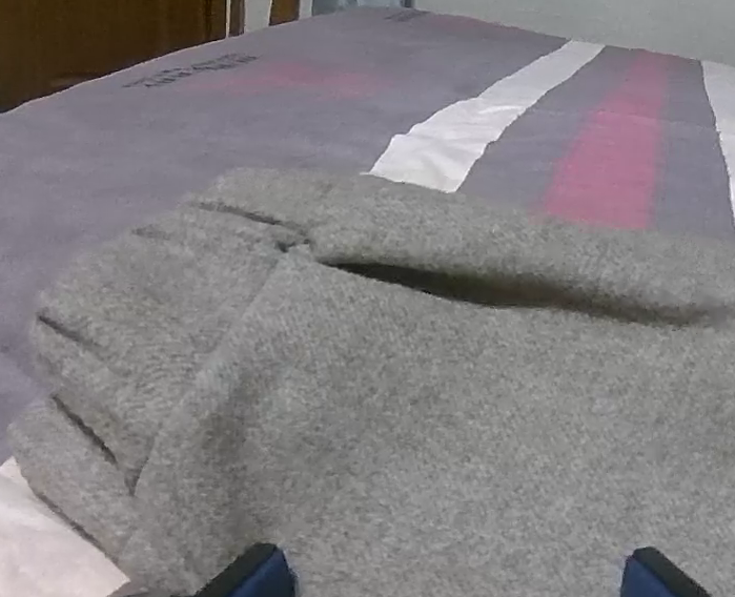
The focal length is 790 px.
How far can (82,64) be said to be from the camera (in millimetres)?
1946

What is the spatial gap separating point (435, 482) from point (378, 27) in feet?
3.032

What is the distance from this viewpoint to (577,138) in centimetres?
49.9

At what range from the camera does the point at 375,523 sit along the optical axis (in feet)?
0.511

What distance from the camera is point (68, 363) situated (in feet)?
0.624

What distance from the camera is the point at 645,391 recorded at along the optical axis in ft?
0.596

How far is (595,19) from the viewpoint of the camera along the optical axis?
1567 mm

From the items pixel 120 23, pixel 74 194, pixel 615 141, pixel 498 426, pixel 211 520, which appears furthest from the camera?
pixel 120 23

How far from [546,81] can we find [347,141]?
337 mm

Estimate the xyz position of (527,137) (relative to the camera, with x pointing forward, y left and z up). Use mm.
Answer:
(495, -101, 106)

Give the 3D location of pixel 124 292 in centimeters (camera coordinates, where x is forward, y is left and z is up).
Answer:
(20.3, 6.5, 0.3)

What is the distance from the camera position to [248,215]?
0.234 metres

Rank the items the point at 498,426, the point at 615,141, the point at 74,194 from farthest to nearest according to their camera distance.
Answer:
the point at 615,141 > the point at 74,194 > the point at 498,426

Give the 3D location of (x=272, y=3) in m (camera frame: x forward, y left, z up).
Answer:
(1.743, 0.233, 0.694)

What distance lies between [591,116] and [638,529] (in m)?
0.476

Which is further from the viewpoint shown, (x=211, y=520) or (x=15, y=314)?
(x=15, y=314)

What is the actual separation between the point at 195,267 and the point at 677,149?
39.0 cm

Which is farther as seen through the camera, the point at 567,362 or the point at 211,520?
the point at 567,362

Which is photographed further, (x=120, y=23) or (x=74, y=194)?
(x=120, y=23)

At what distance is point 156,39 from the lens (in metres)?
1.855

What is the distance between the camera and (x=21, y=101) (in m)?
2.050

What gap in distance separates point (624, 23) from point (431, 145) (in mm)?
1301

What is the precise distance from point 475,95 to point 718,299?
17.79 inches
